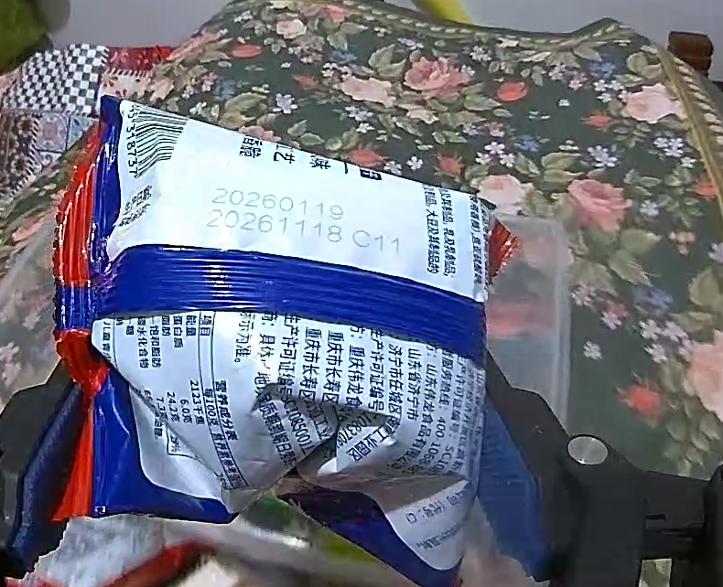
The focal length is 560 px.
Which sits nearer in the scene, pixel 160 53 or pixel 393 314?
pixel 393 314

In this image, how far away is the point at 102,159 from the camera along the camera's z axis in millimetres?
99

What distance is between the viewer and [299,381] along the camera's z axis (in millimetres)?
79

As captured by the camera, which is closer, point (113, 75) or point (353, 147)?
point (353, 147)

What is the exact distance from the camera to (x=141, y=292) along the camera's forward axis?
0.272 feet

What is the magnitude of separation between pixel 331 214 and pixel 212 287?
0.023m

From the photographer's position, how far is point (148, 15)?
141.3 cm

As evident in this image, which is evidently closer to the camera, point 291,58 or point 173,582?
point 173,582

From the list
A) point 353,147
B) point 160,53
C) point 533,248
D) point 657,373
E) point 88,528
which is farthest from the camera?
point 160,53

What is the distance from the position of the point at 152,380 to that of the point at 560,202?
1.154ft

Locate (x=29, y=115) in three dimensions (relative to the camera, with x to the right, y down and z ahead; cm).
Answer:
(-58.2, -30.1, 83.8)

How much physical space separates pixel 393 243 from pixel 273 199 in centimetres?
2.1

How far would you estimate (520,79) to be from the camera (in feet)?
1.616

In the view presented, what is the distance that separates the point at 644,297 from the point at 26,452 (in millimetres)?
326

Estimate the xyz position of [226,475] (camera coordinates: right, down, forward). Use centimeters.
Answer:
(-2.0, 2.9, 8.5)

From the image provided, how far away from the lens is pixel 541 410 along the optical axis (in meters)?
0.094

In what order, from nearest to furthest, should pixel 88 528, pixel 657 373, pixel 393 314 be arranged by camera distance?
pixel 393 314, pixel 88 528, pixel 657 373

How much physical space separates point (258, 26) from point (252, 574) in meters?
0.531

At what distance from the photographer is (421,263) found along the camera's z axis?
3.63 inches

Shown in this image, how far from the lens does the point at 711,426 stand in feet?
0.795

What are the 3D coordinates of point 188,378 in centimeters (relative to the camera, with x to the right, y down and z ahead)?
(-2.5, 1.3, 8.0)

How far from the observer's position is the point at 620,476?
0.250ft

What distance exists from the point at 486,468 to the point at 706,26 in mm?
1575
